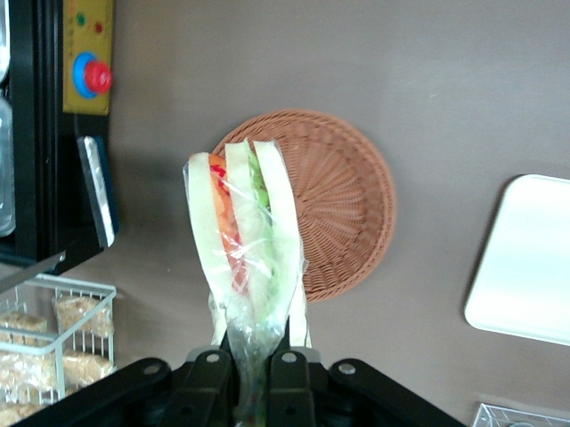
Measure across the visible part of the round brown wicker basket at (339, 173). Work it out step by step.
True span ≈ 27.2 cm
Edge pixels: (271, 112), (372, 270)
Apparent span = √((372 − 271)² + (270 − 112)²) = 188 px
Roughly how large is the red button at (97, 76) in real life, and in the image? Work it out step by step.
True span ≈ 4.2 cm
Edge pixels: (97, 60), (97, 93)
Apparent span = 93 − 60 = 33 px
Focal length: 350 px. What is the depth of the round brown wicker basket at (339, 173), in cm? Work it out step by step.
Distance from the camera = focal length × true span ÷ apparent span = 350 × 27.2 ÷ 188 = 50.6 cm
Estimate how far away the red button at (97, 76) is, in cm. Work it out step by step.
Distance from the camera = focal length × true span ÷ apparent span = 350 × 4.2 ÷ 33 = 44.5 cm
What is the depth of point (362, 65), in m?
0.494
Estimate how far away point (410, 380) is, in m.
0.633
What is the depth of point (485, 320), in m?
0.580
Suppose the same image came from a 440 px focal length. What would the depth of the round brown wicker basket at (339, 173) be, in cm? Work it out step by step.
Distance from the camera = focal length × true span ÷ apparent span = 440 × 27.2 ÷ 188 = 63.7 cm
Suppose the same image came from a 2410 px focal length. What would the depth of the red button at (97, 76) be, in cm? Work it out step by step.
Distance from the camera = focal length × true span ÷ apparent span = 2410 × 4.2 ÷ 33 = 306.7 cm
